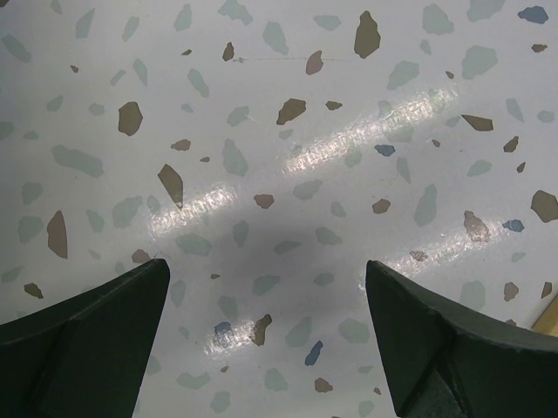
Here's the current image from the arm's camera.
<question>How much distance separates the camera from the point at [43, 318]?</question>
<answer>about 8.2cm</answer>
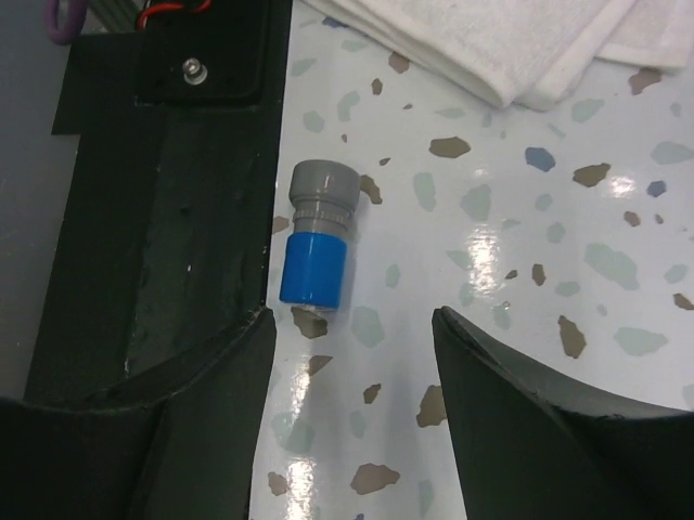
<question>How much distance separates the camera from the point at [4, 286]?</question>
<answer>about 21.6cm</answer>
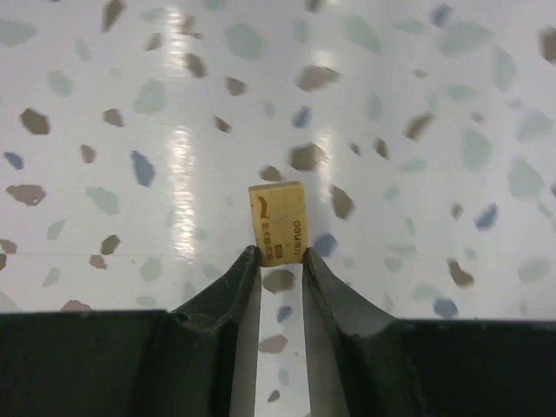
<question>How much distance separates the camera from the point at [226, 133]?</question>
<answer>about 18.0cm</answer>
